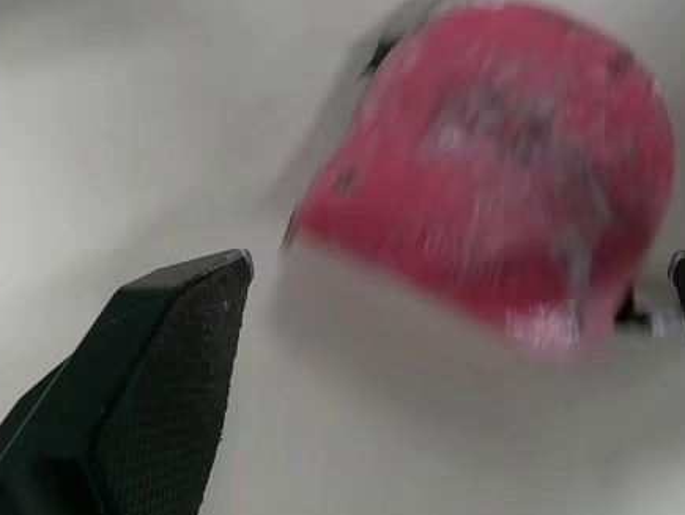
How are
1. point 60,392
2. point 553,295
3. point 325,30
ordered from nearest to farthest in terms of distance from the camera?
point 60,392 < point 553,295 < point 325,30

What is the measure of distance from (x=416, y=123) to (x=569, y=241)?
0.100 ft

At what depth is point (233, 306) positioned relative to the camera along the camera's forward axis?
0.096 m

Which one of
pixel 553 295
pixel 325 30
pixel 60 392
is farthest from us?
pixel 325 30

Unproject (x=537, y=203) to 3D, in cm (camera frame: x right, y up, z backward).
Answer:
(3.0, 0.8, -9.5)

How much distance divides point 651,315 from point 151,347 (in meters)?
0.085

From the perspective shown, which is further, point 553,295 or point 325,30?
point 325,30

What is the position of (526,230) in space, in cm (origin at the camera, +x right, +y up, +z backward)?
(2.9, 0.4, -9.4)

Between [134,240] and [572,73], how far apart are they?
0.083 m

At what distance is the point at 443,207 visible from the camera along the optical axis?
9.5 cm

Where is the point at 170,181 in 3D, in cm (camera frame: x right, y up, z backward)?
(-3.2, 1.4, -12.0)

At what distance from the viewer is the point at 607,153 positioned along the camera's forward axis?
0.315 feet

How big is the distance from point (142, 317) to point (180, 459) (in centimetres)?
1.8

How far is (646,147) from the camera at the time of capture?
0.097 metres

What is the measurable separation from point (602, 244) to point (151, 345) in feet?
0.221

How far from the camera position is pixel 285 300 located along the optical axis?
115mm

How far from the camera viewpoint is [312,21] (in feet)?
0.398

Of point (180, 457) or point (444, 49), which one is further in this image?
point (444, 49)

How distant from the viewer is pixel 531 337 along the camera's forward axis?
0.310 ft

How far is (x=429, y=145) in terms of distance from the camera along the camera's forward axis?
0.097 m

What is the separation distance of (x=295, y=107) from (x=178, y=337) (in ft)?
0.196

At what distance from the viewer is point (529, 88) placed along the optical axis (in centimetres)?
9.7

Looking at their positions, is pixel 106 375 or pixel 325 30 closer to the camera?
pixel 106 375
